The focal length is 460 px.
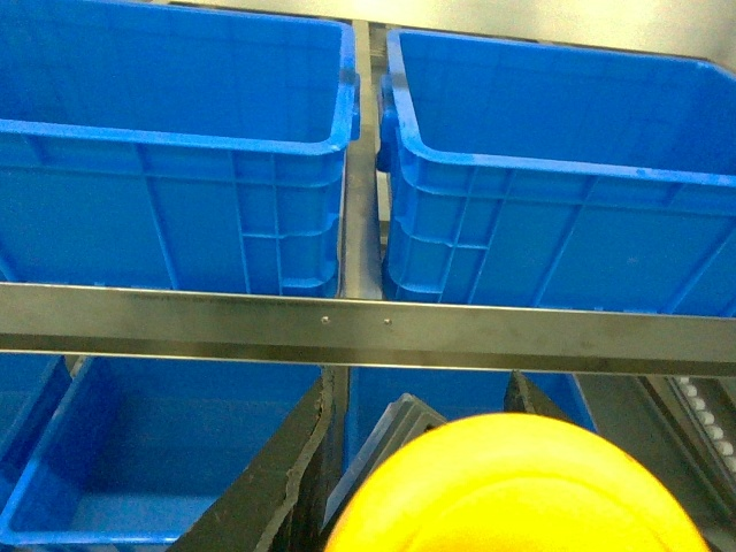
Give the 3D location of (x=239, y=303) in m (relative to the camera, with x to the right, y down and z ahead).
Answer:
(-0.124, 0.014, 0.410)

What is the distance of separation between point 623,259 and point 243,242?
1.076 ft

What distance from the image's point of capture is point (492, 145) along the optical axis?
0.656 meters

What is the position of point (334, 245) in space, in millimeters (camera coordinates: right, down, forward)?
(-40, -37, 410)

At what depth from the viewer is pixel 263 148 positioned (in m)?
0.316

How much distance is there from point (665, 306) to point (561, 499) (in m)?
0.462

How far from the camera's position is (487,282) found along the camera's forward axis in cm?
42.0

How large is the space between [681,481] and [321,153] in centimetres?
104.4

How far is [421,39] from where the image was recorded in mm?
554

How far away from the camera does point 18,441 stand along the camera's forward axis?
27.93 inches

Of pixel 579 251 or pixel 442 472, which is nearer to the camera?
pixel 442 472

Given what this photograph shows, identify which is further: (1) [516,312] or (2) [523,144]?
(2) [523,144]

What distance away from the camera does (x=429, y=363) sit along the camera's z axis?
476 millimetres

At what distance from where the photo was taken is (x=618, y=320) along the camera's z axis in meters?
0.449

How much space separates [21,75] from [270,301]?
0.471m

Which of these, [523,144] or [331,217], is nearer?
[331,217]

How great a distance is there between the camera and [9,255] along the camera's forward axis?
1.233 feet
